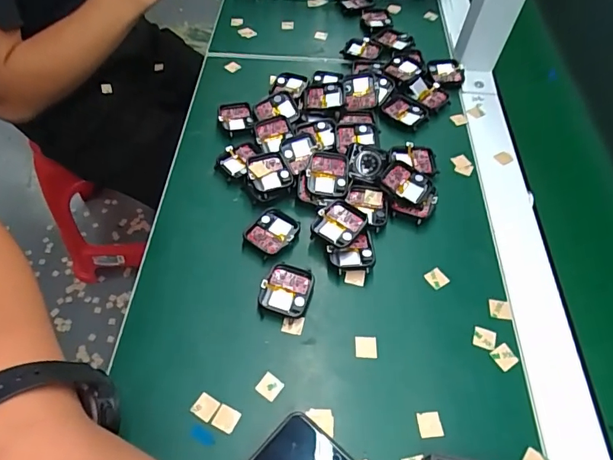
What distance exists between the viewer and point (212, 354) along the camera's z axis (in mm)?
329

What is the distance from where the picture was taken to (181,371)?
0.320 meters

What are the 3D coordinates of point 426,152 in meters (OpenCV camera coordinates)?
(0.117, -0.076, 0.452)

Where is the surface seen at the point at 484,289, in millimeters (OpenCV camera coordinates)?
(141, 48, 373)

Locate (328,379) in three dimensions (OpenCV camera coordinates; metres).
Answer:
(0.015, 0.106, 0.324)

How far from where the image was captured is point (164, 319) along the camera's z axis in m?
0.342

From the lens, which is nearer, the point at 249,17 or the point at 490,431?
the point at 490,431

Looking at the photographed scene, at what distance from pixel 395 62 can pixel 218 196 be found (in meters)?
0.265

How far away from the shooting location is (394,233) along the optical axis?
1.327ft

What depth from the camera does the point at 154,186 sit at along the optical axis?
0.796 m

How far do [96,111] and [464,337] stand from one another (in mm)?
652

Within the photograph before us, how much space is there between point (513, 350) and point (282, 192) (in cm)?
22.2

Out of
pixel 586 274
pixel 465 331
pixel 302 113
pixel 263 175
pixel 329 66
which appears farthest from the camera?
pixel 586 274

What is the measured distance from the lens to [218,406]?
308 millimetres

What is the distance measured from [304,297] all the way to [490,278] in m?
0.153

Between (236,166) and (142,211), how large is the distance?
919mm

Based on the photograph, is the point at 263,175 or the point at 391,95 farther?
the point at 391,95

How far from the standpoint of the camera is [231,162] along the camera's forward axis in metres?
0.433

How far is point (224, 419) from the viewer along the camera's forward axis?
0.992 ft

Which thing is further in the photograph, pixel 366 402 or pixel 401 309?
pixel 401 309

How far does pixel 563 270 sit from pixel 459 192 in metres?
0.663

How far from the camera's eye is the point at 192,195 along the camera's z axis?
16.55 inches

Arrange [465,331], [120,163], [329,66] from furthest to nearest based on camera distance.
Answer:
1. [120,163]
2. [329,66]
3. [465,331]
